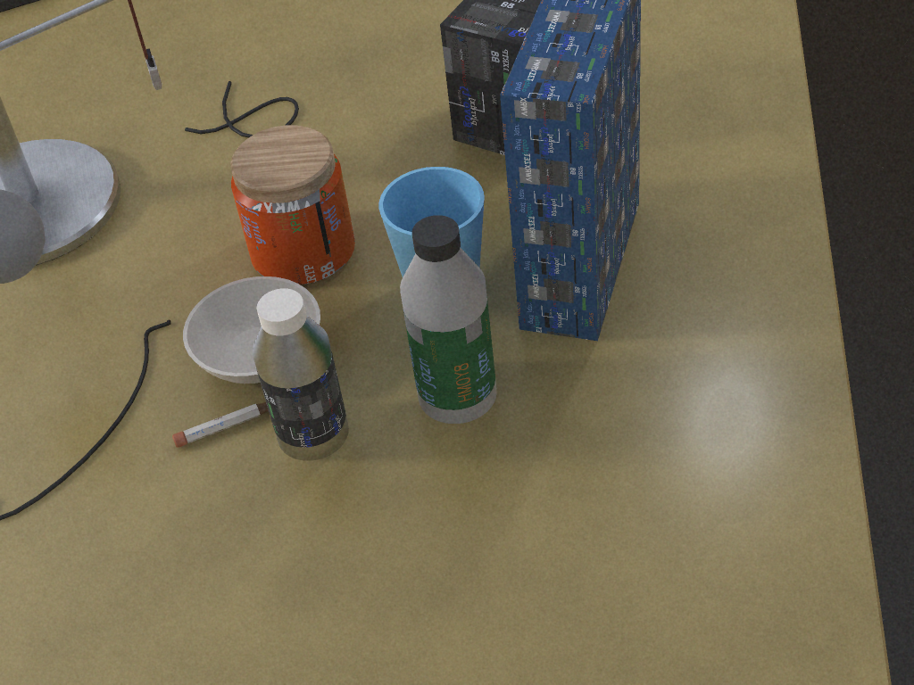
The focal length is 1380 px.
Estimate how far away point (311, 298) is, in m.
1.022
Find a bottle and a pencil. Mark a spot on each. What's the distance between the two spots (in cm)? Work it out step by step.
Bottle: pixel (448, 325), depth ≈ 89.7 cm
Pencil: pixel (219, 424), depth ≈ 97.8 cm
Gap across the image ≈ 17.7 cm
Depth gap = 97.8 - 89.7 = 8.1 cm
Total distance = √(gap across the image² + depth gap²) = √(17.7² + 8.1²) = 19.5 cm
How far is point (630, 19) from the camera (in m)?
0.944
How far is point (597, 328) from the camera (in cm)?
100.1
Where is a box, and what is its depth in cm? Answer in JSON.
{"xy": [572, 160], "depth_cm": 89.3}
